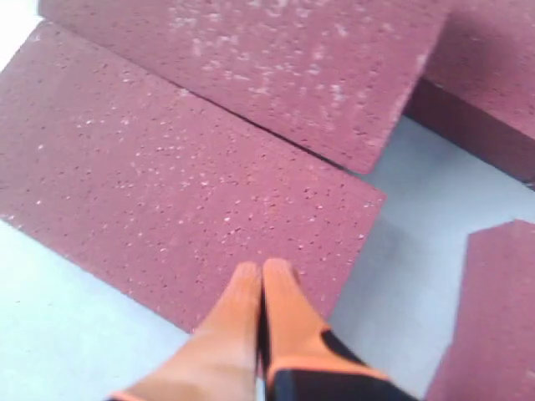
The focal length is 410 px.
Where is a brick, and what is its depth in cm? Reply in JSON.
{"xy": [132, 175], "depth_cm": 23.0}
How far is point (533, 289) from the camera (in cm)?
21.3
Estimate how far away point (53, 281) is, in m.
0.268
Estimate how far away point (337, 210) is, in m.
0.227
